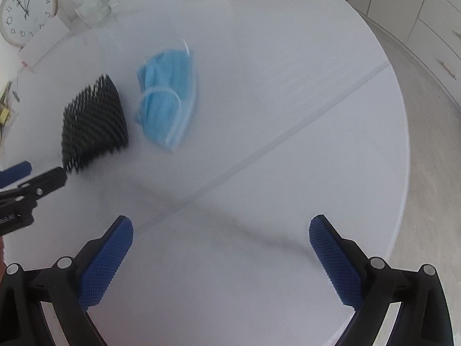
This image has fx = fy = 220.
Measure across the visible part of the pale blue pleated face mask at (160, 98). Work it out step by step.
True size ≈ 6.3 cm
Endpoints: (140, 98), (195, 100)
Apparent size = √((195 − 140)² + (100 − 98)²) = 55 px
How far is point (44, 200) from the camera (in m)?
0.26
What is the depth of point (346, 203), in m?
0.18
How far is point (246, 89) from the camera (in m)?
0.25
